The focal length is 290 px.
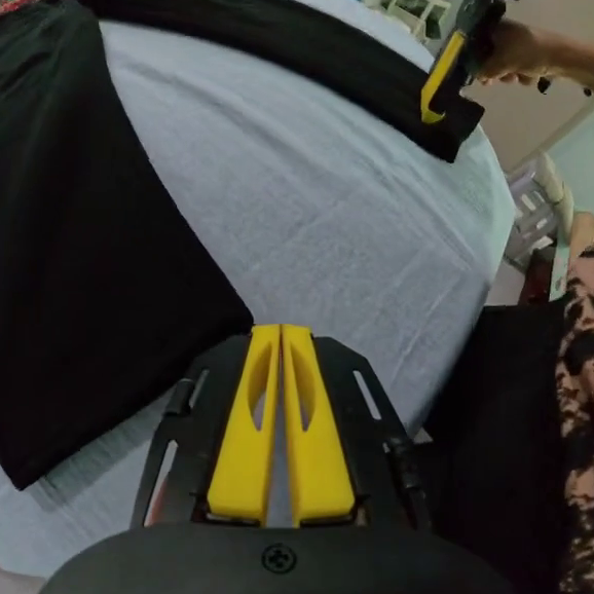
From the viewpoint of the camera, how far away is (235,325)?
0.621ft

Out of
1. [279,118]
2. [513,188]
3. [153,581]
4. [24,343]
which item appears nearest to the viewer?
[153,581]

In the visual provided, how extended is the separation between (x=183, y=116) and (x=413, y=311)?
300 millimetres

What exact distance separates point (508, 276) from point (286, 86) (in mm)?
1937

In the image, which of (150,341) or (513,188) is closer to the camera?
(150,341)

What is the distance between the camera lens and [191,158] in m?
0.247

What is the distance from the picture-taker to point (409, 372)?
0.232 meters

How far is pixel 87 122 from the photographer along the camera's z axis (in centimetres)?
21.6

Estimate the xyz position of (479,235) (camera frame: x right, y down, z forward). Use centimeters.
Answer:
(22.4, -8.0, 31.8)

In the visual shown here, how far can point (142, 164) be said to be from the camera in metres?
0.213

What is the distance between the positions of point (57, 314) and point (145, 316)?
0.230 feet

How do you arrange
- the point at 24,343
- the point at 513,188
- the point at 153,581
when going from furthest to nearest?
the point at 513,188, the point at 24,343, the point at 153,581

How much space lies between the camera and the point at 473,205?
13.15 inches

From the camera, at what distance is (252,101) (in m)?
0.290

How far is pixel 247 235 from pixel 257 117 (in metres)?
0.151

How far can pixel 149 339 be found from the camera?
0.174 metres

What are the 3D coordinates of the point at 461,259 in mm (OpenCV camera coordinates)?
(180, -45, 292)

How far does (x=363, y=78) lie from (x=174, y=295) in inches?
15.14

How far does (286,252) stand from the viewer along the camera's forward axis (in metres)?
0.238

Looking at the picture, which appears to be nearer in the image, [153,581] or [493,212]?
[153,581]

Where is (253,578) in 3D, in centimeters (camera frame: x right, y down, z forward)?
(-0.7, 5.0, 3.6)

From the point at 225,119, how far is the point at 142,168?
0.111m
